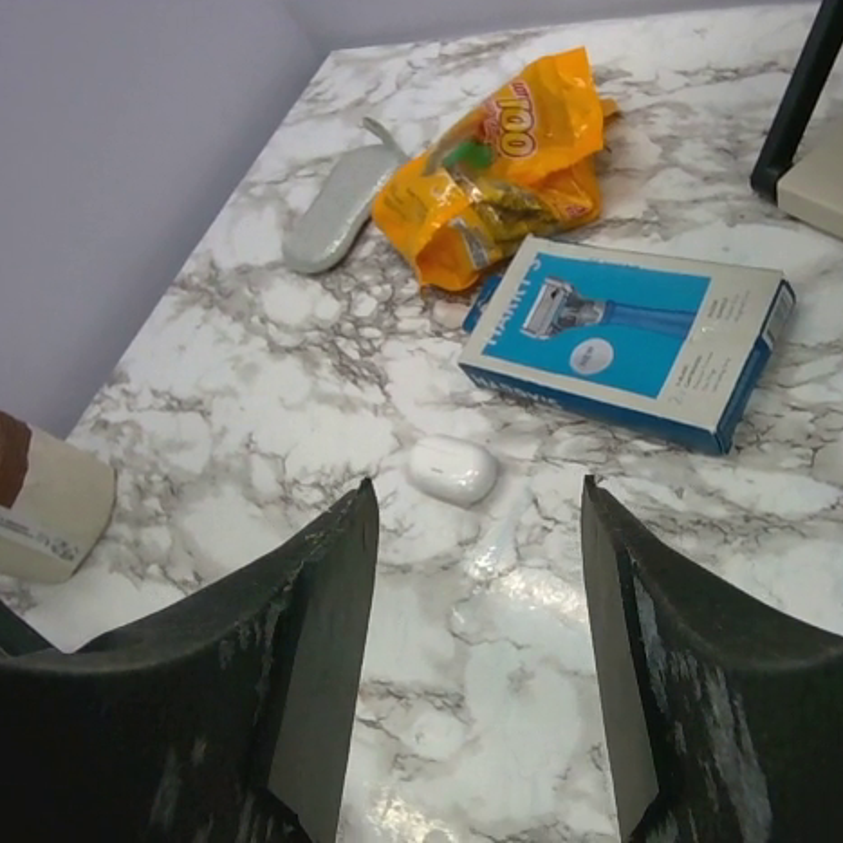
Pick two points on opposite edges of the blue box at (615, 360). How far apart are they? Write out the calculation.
Actual span: about 11.7 cm
Edge pixels: (598, 420), (646, 255)
Span in the image = sqrt((646 - 598)^2 + (420 - 255)^2) = 172 px
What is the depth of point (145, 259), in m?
0.774
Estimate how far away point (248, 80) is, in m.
0.833
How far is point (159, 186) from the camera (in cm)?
77.1
